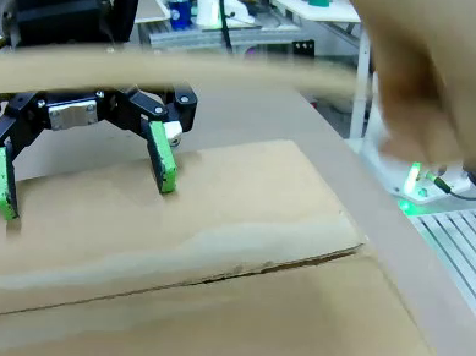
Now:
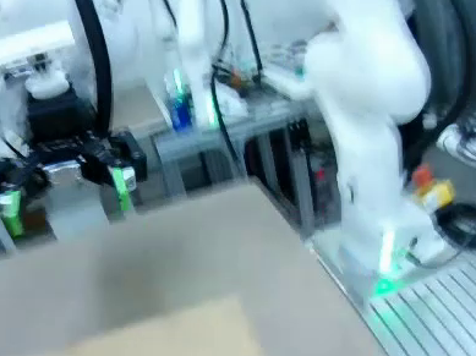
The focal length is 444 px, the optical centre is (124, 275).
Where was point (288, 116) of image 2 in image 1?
[296, 34]
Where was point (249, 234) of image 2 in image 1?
[269, 111]
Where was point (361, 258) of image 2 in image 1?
[386, 175]
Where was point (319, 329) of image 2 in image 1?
[365, 223]
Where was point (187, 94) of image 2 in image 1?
out of view
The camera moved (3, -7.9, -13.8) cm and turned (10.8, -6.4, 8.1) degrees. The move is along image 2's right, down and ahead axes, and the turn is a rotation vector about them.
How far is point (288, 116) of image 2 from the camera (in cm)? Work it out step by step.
Same point in image 1: (296, 34)
Lens distortion: too large to triangulate
Depth ≈ 157.9 cm
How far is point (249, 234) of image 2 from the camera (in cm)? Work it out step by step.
Same point in image 1: (269, 111)
Lens distortion: too large to triangulate
Depth ≈ 69.1 cm
